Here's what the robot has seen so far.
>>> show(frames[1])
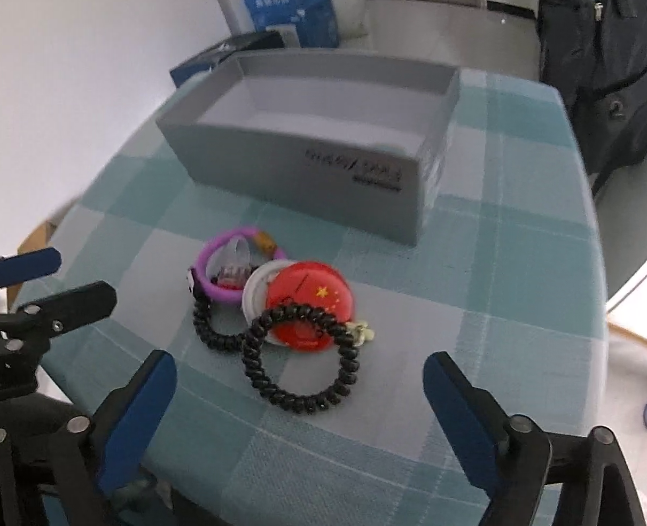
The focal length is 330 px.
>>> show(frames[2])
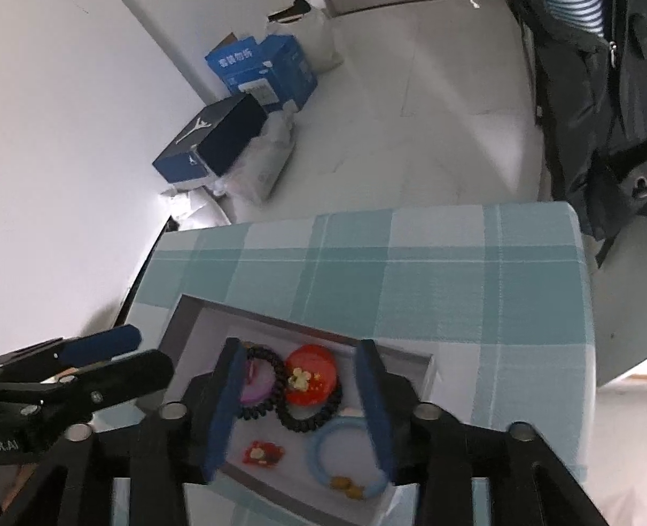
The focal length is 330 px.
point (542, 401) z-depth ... 15 cm
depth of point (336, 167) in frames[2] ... 98 cm
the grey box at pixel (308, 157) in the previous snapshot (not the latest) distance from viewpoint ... 15 cm
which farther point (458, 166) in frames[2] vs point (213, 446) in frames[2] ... Point (458, 166) in frames[2]
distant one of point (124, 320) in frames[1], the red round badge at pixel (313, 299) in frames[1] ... Point (124, 320) in frames[1]
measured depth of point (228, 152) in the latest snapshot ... 95 cm
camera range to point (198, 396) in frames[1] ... 15 cm
